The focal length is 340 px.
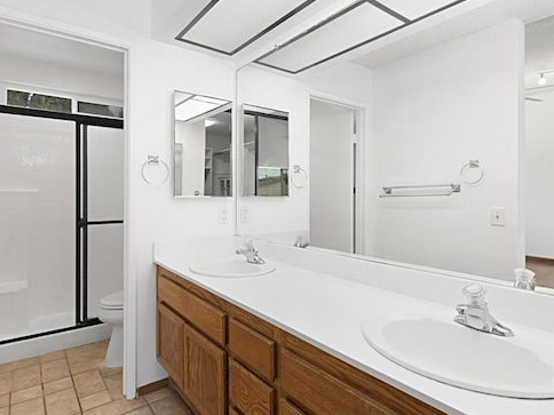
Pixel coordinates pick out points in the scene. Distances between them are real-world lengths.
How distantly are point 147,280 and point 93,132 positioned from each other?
1.77 meters

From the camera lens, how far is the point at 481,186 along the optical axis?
3.87 ft

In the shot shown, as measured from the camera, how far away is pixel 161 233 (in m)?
2.20

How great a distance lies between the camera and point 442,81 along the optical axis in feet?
4.27

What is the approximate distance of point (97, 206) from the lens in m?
3.22

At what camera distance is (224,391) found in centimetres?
144

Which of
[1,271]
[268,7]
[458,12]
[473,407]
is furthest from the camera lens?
[1,271]

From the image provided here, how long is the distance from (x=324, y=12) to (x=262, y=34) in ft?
1.61

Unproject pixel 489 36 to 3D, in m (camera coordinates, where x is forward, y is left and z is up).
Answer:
(1.18, -0.74, 0.60)

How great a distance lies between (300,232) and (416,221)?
76cm

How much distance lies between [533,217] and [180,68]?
209 centimetres

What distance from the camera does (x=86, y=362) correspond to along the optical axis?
8.55 feet

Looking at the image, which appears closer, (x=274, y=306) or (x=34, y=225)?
(x=274, y=306)

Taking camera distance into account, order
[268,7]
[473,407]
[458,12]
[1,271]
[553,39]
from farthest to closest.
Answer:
[1,271], [268,7], [458,12], [553,39], [473,407]

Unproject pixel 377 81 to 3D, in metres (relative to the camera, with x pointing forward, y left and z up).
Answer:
(1.52, -0.45, 0.56)

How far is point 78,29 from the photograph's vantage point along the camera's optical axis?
195 cm

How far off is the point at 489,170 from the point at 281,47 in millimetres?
1390

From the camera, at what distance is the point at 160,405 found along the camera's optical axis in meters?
2.05

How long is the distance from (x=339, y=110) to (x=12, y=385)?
2.71 meters

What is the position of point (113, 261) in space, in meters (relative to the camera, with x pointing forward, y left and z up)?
(3.26, 1.53, -0.51)

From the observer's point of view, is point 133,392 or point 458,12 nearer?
point 458,12

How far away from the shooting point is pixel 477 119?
119 cm
